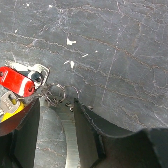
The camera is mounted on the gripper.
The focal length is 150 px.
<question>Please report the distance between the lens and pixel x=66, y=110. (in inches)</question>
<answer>6.8in</answer>
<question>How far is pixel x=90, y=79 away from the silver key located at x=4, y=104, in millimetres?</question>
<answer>102mm</answer>
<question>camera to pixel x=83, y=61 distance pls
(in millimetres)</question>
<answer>173mm</answer>
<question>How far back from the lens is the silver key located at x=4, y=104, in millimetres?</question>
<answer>162mm</answer>
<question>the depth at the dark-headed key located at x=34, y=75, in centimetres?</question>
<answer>16.1cm</answer>
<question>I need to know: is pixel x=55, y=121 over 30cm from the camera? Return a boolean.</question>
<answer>False</answer>
